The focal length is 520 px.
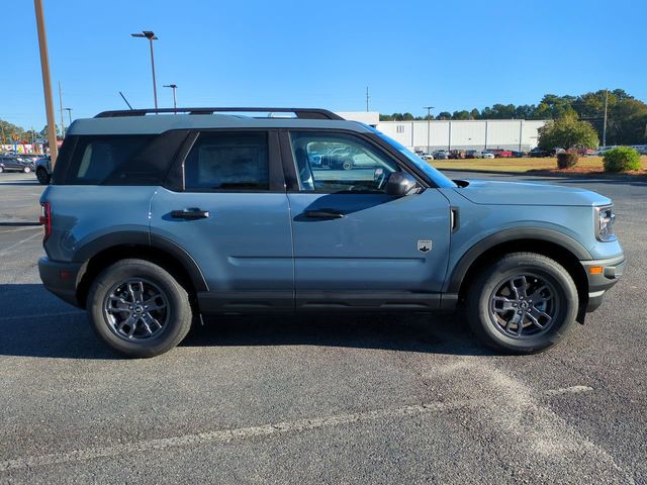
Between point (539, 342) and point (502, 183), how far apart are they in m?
1.38

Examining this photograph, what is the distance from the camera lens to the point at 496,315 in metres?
4.12

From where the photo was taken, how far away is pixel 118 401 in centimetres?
345

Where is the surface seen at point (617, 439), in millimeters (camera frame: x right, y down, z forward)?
(1629, 1091, 2885)

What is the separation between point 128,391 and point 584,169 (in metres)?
36.4

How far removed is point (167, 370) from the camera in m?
3.96

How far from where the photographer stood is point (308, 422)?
10.3ft

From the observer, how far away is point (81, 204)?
3.99 metres

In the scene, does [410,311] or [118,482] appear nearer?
[118,482]

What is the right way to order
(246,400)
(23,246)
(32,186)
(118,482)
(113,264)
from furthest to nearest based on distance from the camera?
(32,186), (23,246), (113,264), (246,400), (118,482)

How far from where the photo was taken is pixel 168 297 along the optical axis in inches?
161

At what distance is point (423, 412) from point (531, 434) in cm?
63

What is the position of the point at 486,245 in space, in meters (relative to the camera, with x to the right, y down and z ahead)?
(1.23, 0.02, 3.92)

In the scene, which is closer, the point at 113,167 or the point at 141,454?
the point at 141,454

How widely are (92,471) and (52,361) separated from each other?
1.80 meters

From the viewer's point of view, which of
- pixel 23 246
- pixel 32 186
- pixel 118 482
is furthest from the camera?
pixel 32 186

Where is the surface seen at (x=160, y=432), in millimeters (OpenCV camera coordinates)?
(-957, 1117, 3049)

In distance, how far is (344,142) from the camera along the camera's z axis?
4.08 metres

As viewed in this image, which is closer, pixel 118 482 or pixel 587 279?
pixel 118 482

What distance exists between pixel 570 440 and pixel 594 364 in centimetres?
122

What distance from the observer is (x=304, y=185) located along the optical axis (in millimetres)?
4020

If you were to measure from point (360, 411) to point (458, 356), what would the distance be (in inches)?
48.4

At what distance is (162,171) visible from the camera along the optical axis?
4.05m
